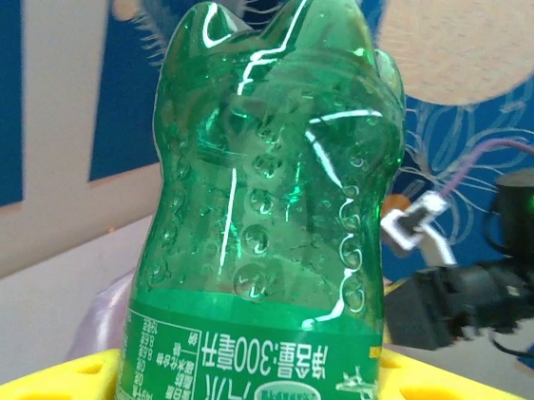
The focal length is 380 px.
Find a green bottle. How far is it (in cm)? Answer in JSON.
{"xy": [250, 355], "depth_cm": 6.4}
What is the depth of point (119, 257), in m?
0.752
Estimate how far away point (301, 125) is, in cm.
7.7
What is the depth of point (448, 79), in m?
0.544
